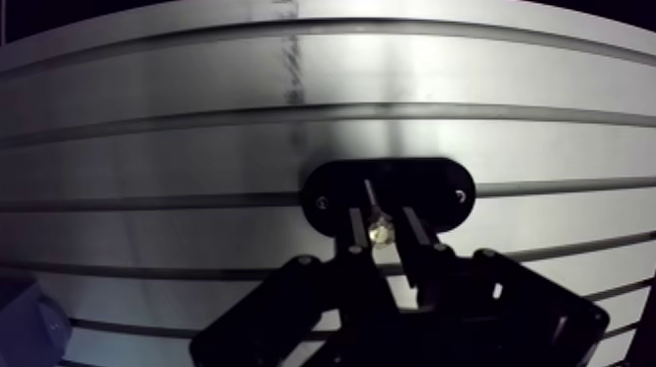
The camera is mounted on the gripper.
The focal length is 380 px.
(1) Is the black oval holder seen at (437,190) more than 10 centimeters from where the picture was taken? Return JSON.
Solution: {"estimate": true}
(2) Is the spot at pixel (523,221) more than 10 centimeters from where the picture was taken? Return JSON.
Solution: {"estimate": true}
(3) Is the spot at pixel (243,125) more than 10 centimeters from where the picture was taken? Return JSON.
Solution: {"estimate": true}
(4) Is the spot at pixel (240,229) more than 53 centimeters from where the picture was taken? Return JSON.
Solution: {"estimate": false}
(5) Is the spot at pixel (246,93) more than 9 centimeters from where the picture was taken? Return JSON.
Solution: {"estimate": true}
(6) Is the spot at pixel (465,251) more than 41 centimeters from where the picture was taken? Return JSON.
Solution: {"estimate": false}
